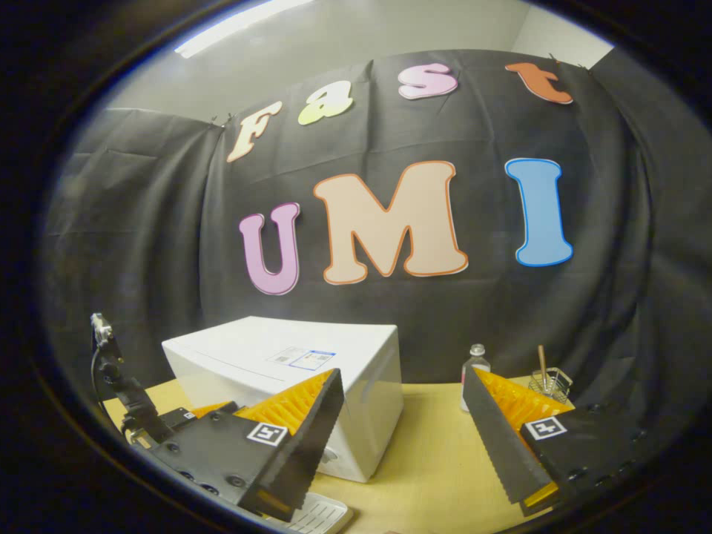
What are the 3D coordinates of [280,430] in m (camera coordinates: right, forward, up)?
(-0.036, 0.072, -0.074)

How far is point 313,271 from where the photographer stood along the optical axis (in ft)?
2.160

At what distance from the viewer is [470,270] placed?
0.497m

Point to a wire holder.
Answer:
(550, 382)

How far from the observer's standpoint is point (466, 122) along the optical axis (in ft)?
1.561

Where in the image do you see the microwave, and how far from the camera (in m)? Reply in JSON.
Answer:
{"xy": [294, 371], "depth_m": 0.288}

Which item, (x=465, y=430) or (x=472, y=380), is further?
(x=465, y=430)

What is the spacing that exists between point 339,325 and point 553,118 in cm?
87.5

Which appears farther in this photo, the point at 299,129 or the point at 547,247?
the point at 299,129

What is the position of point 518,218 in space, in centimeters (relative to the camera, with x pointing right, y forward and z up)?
(36.7, 44.5, 13.2)

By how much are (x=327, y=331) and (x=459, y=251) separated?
34.9 cm

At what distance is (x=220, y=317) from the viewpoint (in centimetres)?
88.1

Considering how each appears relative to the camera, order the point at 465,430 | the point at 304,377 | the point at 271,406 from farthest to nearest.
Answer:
the point at 465,430
the point at 304,377
the point at 271,406

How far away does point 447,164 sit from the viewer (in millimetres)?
501

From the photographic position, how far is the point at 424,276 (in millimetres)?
536

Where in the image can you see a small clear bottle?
[478, 360]

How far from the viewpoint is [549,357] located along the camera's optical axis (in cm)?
42.5

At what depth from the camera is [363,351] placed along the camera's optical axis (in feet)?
1.137

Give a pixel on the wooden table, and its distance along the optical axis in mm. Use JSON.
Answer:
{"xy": [428, 445], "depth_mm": 316}

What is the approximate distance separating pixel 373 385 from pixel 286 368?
128 mm

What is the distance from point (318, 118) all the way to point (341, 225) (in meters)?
0.475
